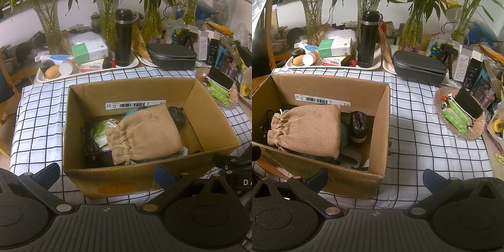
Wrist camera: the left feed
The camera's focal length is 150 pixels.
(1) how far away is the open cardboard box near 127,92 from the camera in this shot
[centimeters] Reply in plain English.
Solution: The range from the camera to the open cardboard box near 127,92 is 26.7 cm.
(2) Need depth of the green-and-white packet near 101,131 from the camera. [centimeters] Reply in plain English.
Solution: The estimated depth of the green-and-white packet near 101,131 from the camera is 27.4 cm.
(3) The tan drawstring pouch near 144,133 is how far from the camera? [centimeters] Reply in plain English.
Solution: The distance from the camera to the tan drawstring pouch near 144,133 is 23.8 cm.
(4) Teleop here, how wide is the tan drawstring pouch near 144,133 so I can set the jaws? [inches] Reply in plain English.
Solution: Side to side, the width of the tan drawstring pouch near 144,133 is about 3.3 in.
